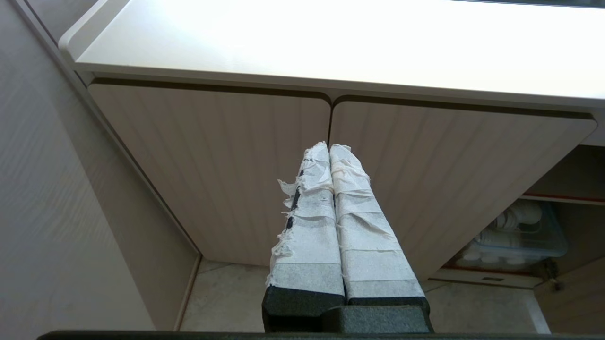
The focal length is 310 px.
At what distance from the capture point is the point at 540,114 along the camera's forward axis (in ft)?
1.535

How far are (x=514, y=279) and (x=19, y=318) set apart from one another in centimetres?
137.3

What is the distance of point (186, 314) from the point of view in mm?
1120

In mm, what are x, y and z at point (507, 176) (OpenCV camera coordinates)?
(393, 11, 589)

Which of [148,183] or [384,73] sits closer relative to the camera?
[384,73]

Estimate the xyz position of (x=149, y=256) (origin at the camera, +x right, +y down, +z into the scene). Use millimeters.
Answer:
(-421, 238, 866)

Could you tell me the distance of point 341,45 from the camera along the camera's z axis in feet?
1.663

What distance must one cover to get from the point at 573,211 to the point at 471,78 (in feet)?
2.738

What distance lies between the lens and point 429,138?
529 mm

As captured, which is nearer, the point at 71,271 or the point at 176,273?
the point at 71,271

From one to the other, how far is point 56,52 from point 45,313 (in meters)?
0.447

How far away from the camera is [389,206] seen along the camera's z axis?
0.728 metres

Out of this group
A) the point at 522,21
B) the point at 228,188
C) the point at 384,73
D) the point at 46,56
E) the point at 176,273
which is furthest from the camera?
the point at 176,273

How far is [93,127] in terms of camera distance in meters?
0.612

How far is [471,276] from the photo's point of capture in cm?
113.5

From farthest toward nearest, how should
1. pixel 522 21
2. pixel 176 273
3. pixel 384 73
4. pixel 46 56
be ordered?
pixel 176 273 → pixel 522 21 → pixel 46 56 → pixel 384 73

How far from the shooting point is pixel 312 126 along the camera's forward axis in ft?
1.753

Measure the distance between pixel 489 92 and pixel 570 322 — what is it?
97.9 cm

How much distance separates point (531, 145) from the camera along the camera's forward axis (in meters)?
0.517

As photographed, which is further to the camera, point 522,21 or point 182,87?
point 522,21

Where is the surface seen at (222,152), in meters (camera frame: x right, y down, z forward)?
(-0.155, -0.037, 0.623)

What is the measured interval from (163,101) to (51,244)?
32.1 cm

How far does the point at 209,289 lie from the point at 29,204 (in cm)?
78.5
